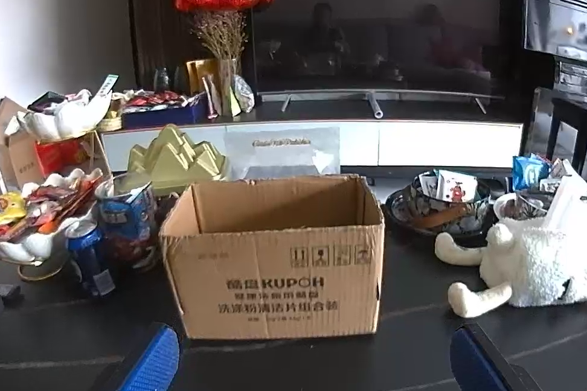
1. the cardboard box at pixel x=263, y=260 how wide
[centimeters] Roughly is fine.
roughly 23 centimeters
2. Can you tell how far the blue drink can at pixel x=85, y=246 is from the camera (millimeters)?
452 millimeters.
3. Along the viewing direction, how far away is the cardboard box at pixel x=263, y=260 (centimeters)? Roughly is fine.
It's 37 centimeters away.
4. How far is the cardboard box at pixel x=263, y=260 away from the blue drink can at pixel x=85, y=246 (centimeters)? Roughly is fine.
The distance is about 28 centimeters.
